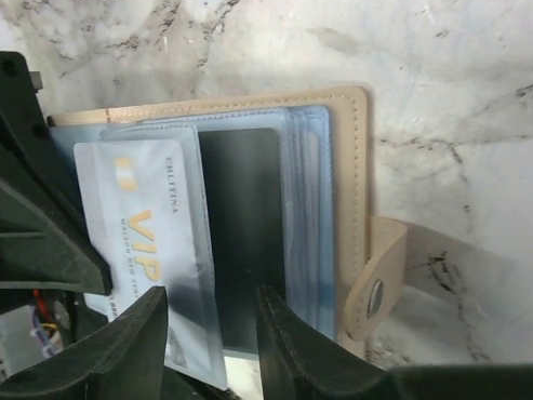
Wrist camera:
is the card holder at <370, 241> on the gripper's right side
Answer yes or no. Yes.
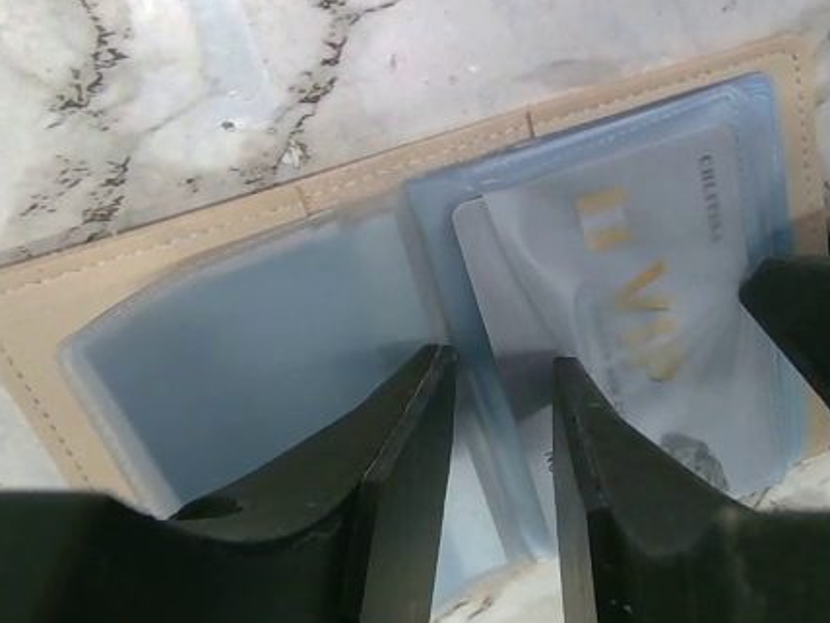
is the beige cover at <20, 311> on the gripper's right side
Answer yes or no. No.
